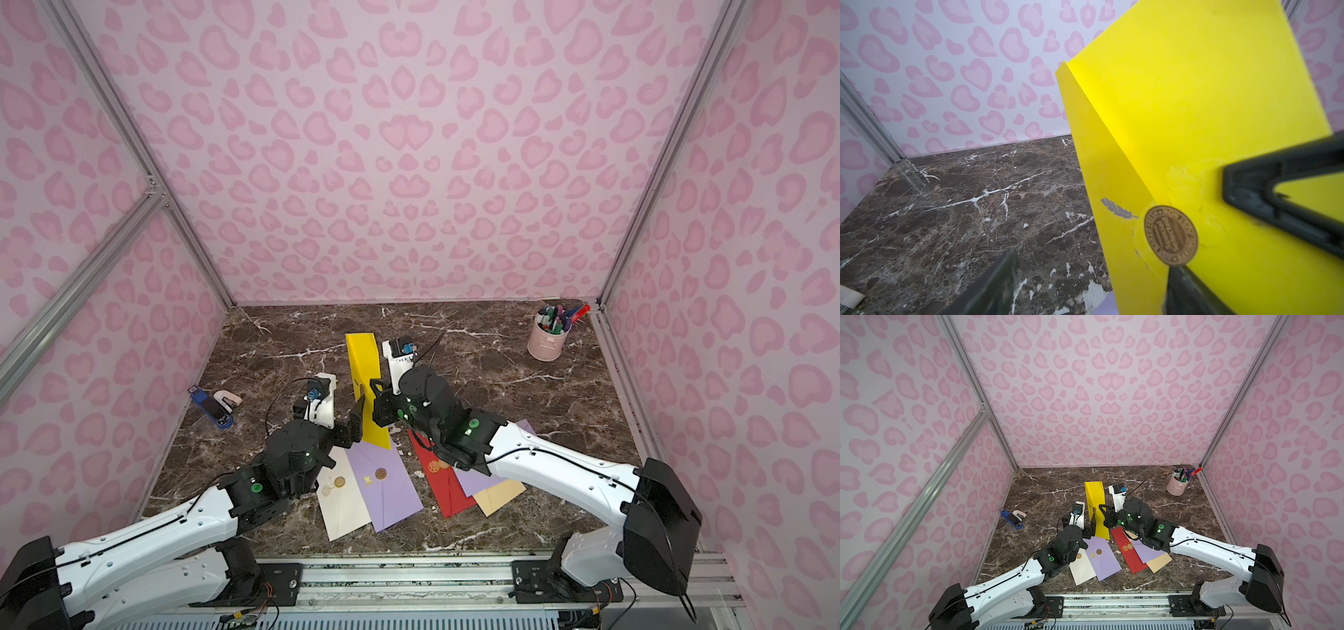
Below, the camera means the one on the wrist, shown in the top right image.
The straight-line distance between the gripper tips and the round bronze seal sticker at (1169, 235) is 46 mm.
